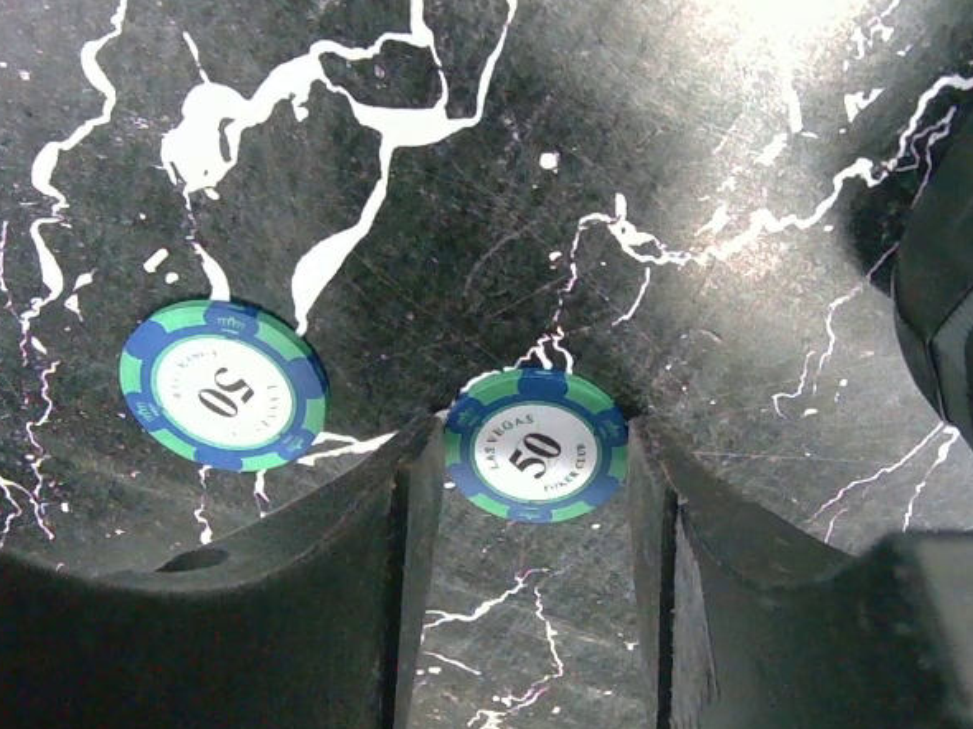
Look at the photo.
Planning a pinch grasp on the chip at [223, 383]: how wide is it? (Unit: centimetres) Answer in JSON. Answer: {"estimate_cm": 4.0}
